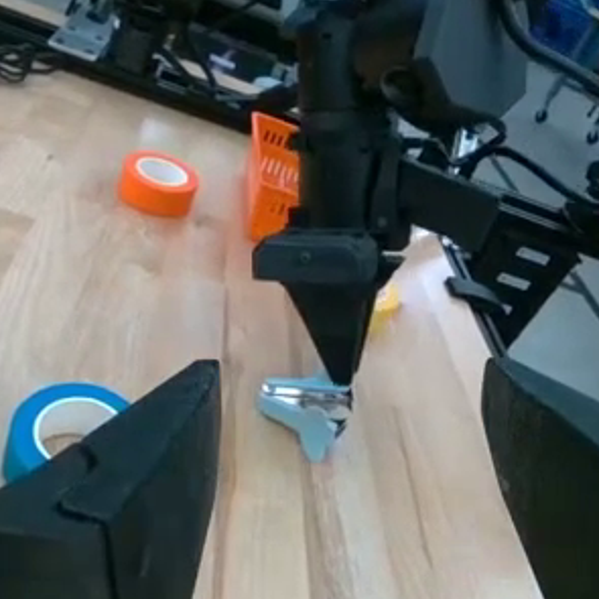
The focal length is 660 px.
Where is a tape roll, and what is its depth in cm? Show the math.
Pixel: (70, 409)
Edges: (4, 450), (101, 387)
Span in the image = √((101 − 4)² + (450 − 387)²) = 116 px
Real span ≈ 5.2 cm
Distance = focal length × real span / span in the image = 660 × 5.2 / 116 = 29.6 cm
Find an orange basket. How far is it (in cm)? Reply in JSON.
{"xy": [258, 179], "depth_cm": 51.3}
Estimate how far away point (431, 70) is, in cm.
26.5
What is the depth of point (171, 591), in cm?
7.8
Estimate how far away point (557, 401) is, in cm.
8.7
